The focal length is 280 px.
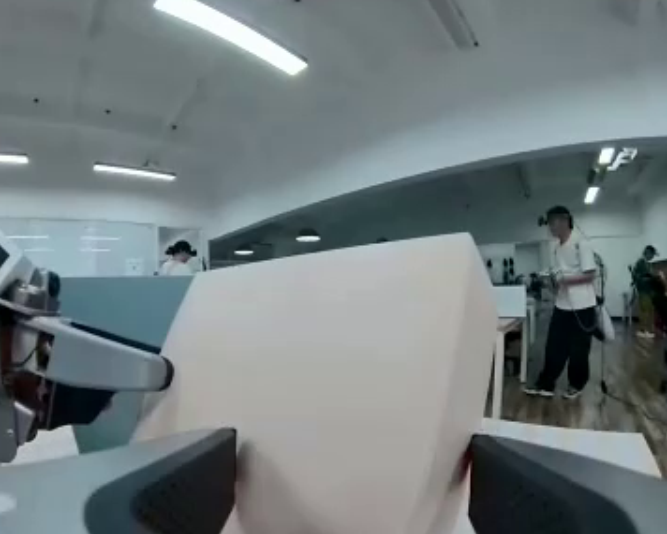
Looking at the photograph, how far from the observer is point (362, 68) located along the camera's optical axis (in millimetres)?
3028

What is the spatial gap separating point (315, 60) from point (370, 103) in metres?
0.817

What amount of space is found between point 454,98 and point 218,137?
375.9 centimetres

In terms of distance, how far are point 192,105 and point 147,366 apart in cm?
459.3

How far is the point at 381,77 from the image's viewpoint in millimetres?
2902

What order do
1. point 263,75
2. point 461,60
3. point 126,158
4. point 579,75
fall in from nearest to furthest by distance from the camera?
1. point 579,75
2. point 461,60
3. point 263,75
4. point 126,158

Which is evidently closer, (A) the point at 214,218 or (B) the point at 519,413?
(B) the point at 519,413

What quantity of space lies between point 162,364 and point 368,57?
365.9 centimetres

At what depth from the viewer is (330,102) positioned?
11.087 ft

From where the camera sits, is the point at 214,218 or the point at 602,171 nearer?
the point at 602,171

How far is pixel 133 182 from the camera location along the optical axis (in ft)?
14.607

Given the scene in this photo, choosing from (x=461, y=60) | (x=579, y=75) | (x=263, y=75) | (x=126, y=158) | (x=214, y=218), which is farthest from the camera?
(x=214, y=218)

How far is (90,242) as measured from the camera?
3949mm

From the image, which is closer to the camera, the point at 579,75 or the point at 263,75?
the point at 579,75

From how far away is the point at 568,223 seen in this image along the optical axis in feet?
6.542

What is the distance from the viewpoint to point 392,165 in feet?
9.354

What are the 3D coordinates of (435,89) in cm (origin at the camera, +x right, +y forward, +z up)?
(98.5, 252.0, 179.6)

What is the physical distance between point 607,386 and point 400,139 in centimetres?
322.3

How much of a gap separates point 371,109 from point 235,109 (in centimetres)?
209.7

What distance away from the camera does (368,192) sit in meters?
3.180

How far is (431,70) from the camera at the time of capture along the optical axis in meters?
2.525

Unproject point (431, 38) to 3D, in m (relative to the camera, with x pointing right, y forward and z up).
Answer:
(0.970, 2.454, 2.397)

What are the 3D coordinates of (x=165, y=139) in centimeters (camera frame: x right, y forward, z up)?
(-276.8, 421.8, 214.4)
